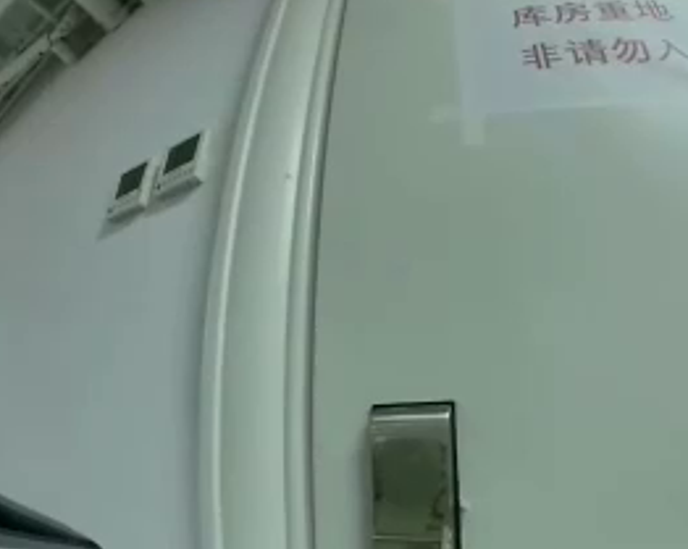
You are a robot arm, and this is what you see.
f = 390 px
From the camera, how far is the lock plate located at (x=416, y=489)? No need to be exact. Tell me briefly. Around 25cm.
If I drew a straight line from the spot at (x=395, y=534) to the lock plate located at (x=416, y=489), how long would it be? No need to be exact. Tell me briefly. 4cm or so.
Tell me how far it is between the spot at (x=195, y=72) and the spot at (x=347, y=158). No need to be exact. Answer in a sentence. They're about 42cm apart.
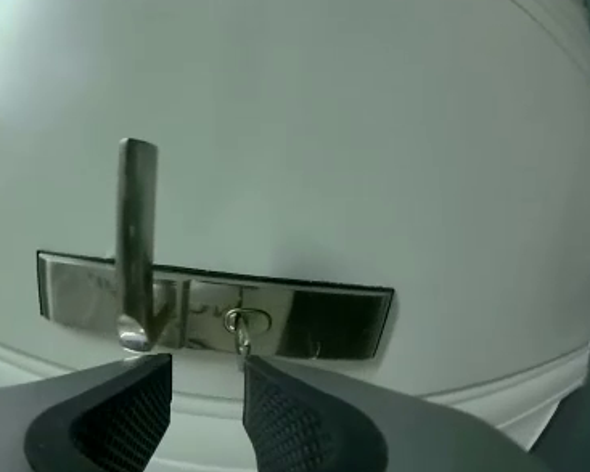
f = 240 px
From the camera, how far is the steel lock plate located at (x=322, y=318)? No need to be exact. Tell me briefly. Around 20cm.
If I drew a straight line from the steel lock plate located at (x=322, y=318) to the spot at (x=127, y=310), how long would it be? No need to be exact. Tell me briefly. 15cm or so.
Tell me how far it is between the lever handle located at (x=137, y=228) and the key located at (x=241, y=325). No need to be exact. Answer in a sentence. They're about 11cm apart.
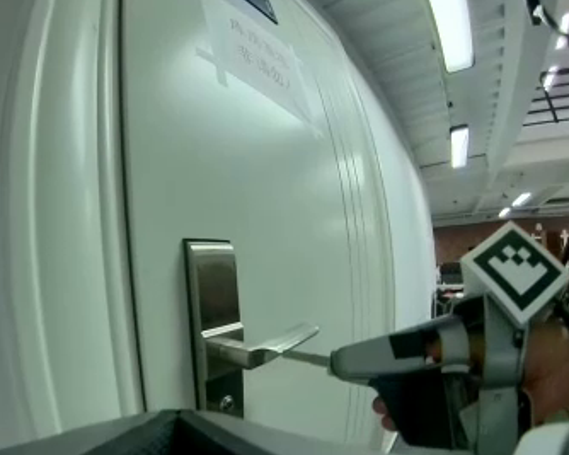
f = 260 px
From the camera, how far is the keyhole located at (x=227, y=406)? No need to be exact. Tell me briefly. Around 24cm.
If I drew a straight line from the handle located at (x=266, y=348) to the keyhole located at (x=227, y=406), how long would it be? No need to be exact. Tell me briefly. 9cm or so.
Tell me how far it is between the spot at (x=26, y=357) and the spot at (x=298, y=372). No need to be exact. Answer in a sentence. They're about 40cm apart.
